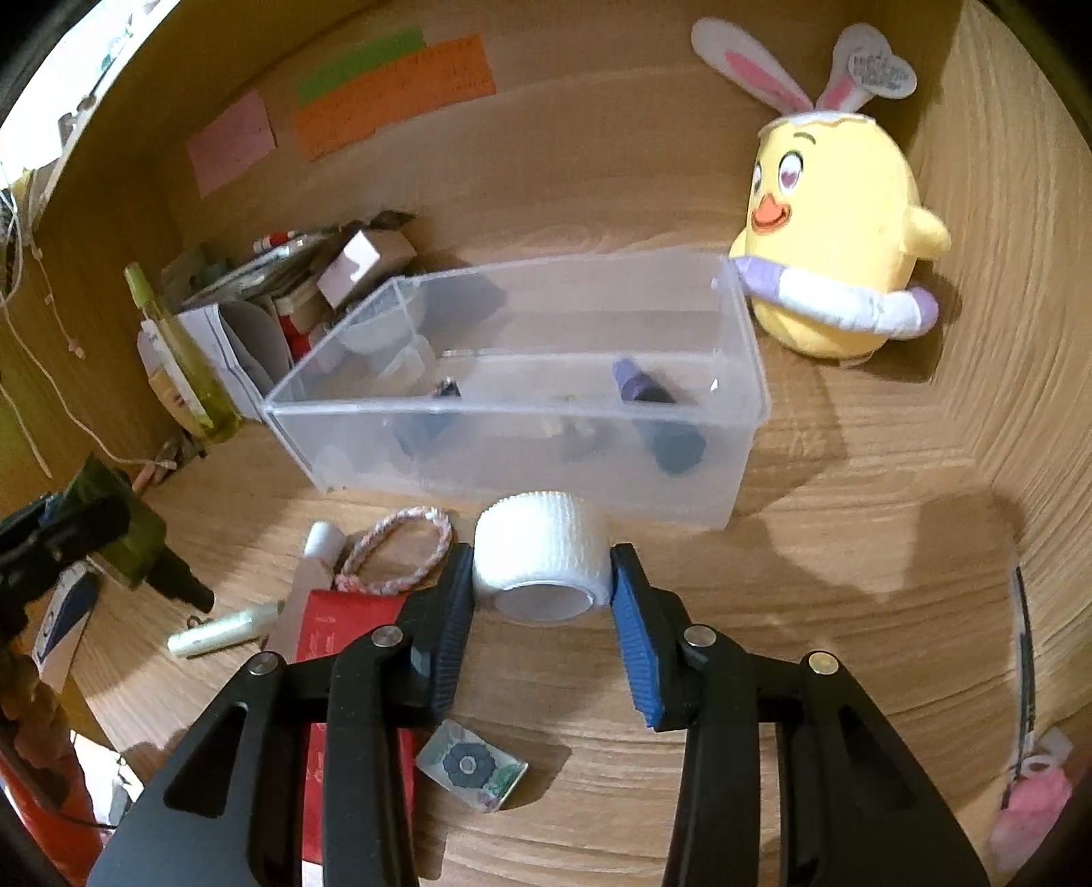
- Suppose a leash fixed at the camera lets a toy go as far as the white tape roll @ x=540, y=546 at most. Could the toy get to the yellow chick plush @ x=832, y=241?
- No.
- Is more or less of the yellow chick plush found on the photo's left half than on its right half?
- Less.
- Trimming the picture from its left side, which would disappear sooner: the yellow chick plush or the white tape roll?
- The white tape roll.
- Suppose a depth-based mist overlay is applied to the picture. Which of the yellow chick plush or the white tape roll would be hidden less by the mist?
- The white tape roll.
